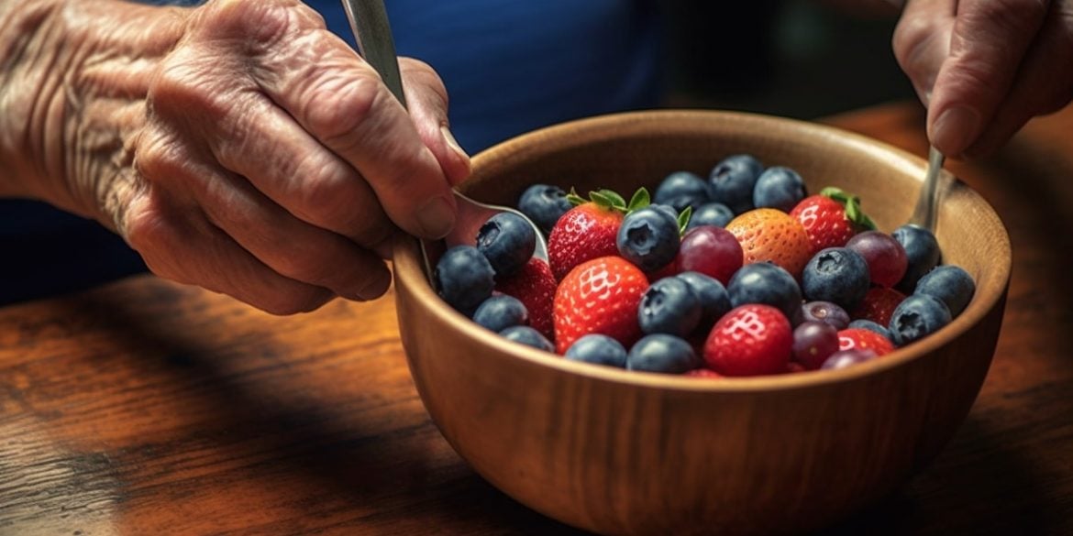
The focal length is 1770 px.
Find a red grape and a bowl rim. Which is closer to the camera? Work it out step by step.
Red grape: pixel (709, 252), depth ≈ 48.9 cm
Bowl rim: pixel (693, 384), depth ≈ 41.8 cm
Comparison: 41.8 < 48.9
Closer: bowl rim
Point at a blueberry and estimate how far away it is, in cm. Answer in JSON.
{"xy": [765, 288], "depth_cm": 47.0}
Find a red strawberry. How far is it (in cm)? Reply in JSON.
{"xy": [599, 301], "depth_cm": 47.3}
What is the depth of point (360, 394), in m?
0.537
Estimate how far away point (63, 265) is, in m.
0.698
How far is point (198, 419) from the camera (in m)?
0.528
